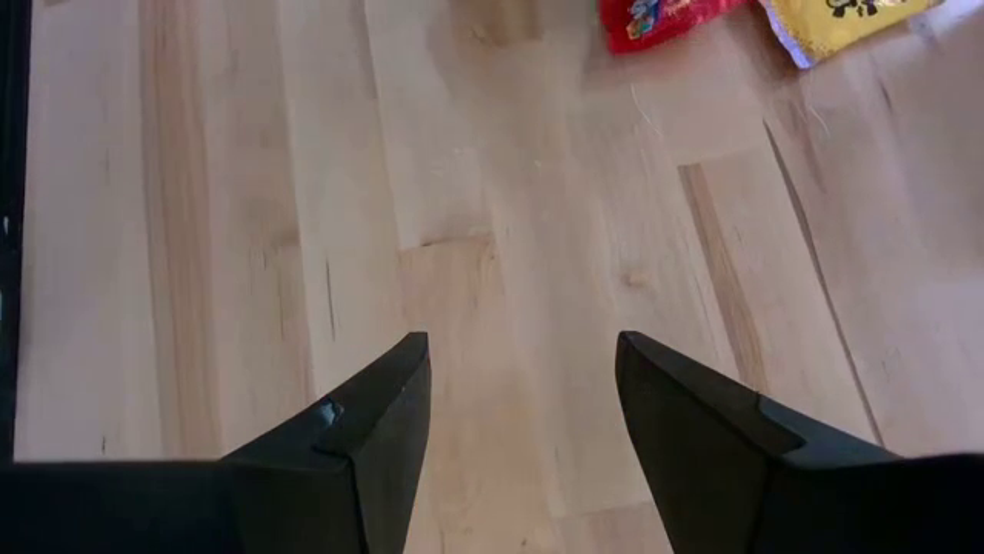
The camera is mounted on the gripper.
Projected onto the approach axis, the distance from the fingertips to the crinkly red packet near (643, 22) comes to 16.3cm.
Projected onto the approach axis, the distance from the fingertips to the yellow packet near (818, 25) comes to 15.3cm.
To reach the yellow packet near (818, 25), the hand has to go right.
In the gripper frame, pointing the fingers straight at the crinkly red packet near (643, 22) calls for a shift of 6.2cm to the right and 8.4cm up.
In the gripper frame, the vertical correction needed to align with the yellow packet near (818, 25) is 8.3cm up.
